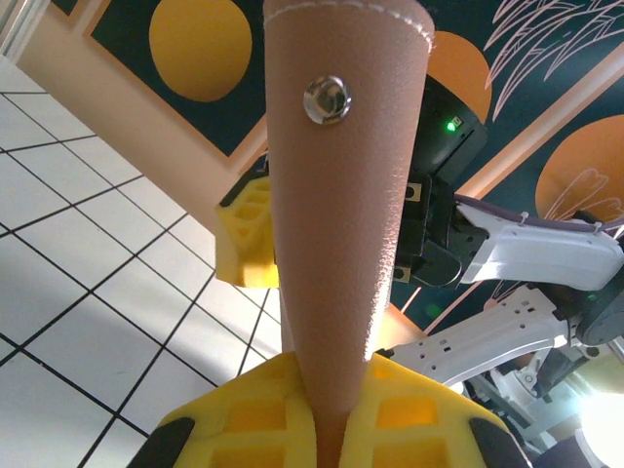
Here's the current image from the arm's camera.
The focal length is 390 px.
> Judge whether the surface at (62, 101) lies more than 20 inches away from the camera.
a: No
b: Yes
b: Yes
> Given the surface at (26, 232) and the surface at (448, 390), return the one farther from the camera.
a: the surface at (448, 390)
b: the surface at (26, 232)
b: the surface at (26, 232)
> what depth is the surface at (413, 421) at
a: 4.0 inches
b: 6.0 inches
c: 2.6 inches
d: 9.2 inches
c: 2.6 inches
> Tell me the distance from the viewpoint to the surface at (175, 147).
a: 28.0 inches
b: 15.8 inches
a: 28.0 inches
